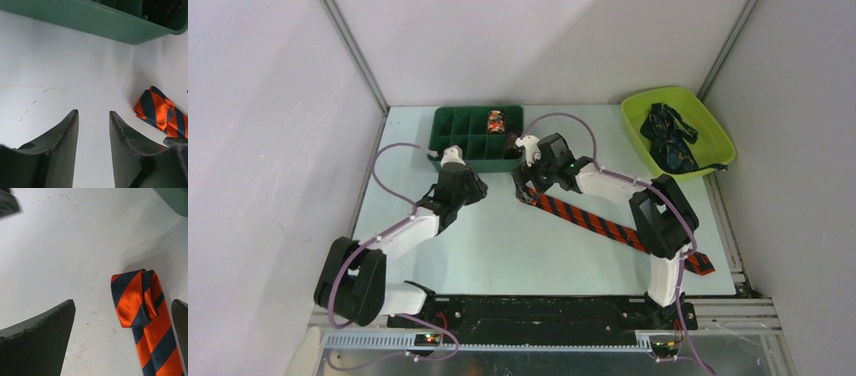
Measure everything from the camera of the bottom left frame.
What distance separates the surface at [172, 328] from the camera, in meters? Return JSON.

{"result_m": 0.186}

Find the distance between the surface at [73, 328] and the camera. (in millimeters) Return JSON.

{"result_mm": 242}

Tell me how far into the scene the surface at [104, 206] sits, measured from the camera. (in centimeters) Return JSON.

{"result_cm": 21.4}

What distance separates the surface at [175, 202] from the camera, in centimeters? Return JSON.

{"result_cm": 15.3}

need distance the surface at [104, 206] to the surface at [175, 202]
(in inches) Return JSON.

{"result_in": 3.6}

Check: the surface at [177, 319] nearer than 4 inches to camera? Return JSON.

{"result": false}

